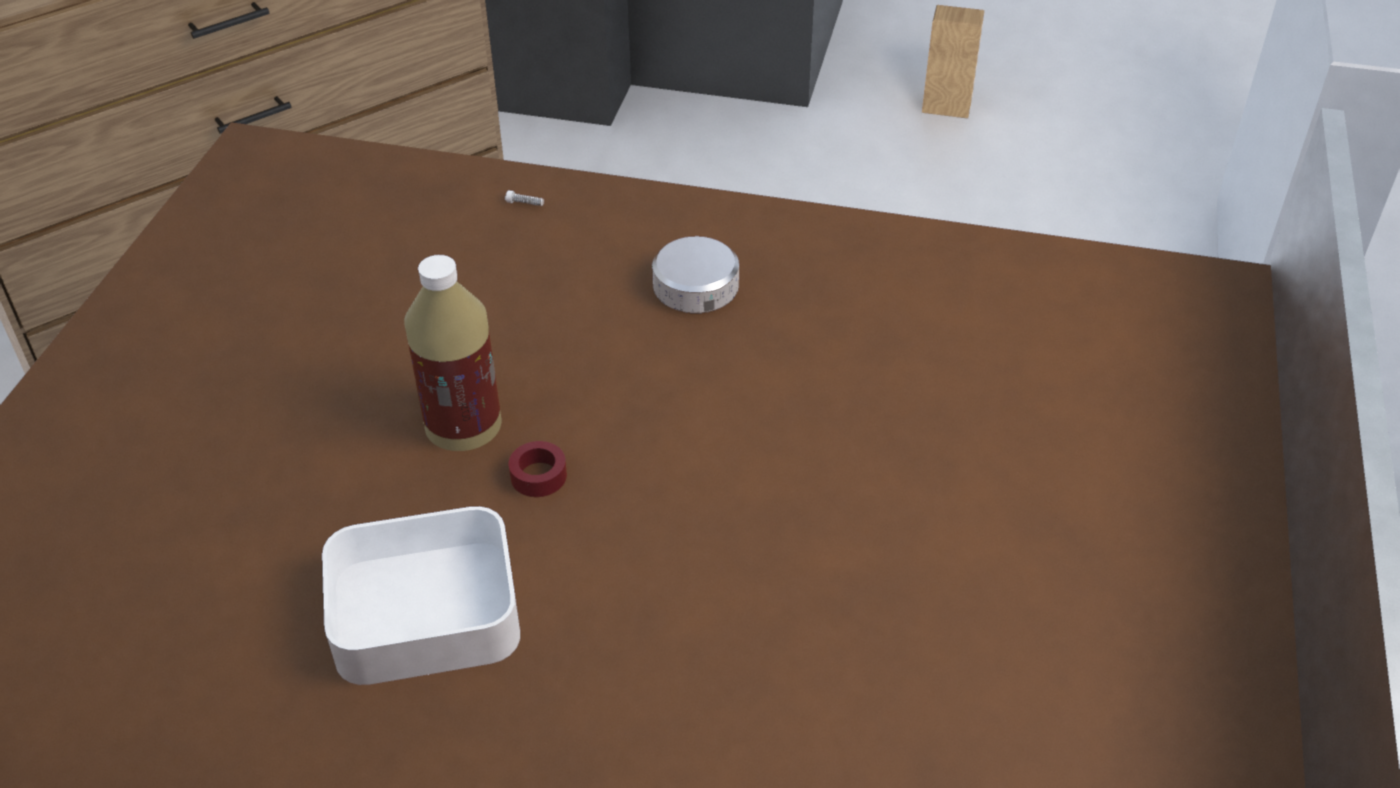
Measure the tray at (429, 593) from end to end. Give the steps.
Physical size ~ 15.0 cm
Endpoints: (324, 610), (512, 581)
Size in the image = sqrt((512 - 324)**2 + (610 - 581)**2) = 190 px
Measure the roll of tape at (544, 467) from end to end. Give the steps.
Physical size ~ 4.7 cm
Endpoints: (510, 473), (565, 465)
Size in the image = sqrt((565 - 510)**2 + (473 - 465)**2) = 56 px
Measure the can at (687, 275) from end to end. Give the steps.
Physical size ~ 8.3 cm
Endpoints: (653, 275), (738, 275)
Size in the image = 738 - 653 = 85 px
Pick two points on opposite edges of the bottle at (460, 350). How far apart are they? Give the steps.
Physical size ~ 6.8 cm
Endpoints: (411, 360), (490, 345)
Size in the image = sqrt((490 - 411)**2 + (360 - 345)**2) = 80 px
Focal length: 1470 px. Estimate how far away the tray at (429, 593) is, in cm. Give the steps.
Depth = focal length * physical size / size in the image = 1470 * 15.0 / 190 = 116.1 cm
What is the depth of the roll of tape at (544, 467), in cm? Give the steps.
Depth = focal length * physical size / size in the image = 1470 * 4.7 / 56 = 123.4 cm
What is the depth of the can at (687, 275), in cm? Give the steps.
Depth = focal length * physical size / size in the image = 1470 * 8.3 / 85 = 143.5 cm
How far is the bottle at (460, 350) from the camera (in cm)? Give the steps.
Depth = focal length * physical size / size in the image = 1470 * 6.8 / 80 = 125.0 cm
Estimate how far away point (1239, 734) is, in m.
1.097
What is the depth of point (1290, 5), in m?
2.603
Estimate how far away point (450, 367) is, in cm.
123.9
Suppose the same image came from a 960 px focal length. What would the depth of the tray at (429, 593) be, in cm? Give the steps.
Depth = focal length * physical size / size in the image = 960 * 15.0 / 190 = 75.8 cm
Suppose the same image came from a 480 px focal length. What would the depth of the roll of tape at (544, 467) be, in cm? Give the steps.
Depth = focal length * physical size / size in the image = 480 * 4.7 / 56 = 40.3 cm
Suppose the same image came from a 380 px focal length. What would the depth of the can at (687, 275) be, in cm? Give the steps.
Depth = focal length * physical size / size in the image = 380 * 8.3 / 85 = 37.1 cm
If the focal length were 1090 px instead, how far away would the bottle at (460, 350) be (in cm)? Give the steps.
Depth = focal length * physical size / size in the image = 1090 * 6.8 / 80 = 92.7 cm
